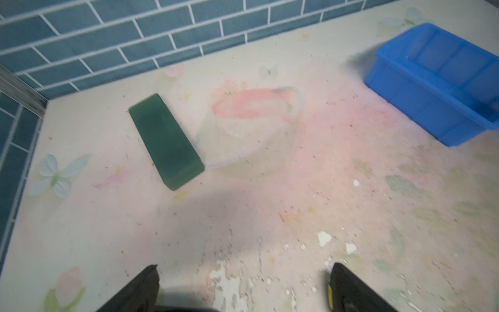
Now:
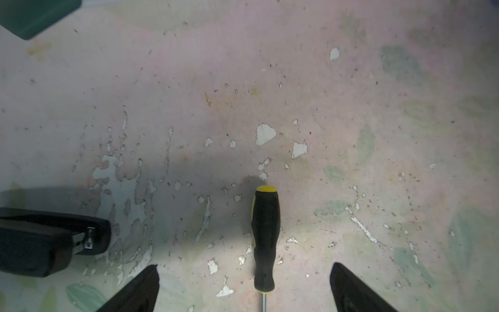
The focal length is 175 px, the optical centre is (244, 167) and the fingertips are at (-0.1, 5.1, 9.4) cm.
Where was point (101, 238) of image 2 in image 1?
out of view
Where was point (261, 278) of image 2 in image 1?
out of view
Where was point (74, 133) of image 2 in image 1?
[198, 245]
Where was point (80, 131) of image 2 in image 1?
[202, 244]
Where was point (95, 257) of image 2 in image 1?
out of view
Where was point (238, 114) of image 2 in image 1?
[303, 225]
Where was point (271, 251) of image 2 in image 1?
out of view
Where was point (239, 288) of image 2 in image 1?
out of view
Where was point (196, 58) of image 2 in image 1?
[271, 193]
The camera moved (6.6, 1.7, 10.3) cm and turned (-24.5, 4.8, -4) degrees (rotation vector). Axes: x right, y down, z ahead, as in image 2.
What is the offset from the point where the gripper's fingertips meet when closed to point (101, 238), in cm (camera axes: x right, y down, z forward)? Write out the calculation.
Same point in image 1: out of view, so can't triangulate
Depth by eye ≈ 15.1 cm
Right of the camera ≈ -12.3 cm
Down from the camera ≈ 5.7 cm
Offset = (right, down, depth) - fingertips = (-12.3, 5.7, 15.1) - (-0.1, 5.1, 9.4) = (-12.2, 0.6, 5.7) cm
Is that point where the fingertips would close? no
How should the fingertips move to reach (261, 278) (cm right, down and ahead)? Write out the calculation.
Same point in image 1: out of view, so can't triangulate
Depth by eye ≈ 14.5 cm
Right of the camera ≈ 1.5 cm
Down from the camera ≈ 8.6 cm
Offset = (right, down, depth) - fingertips = (1.5, 8.6, 14.5) - (-0.1, 5.1, 9.4) = (1.6, 3.5, 5.1) cm
Is that point where the fingertips would close? no
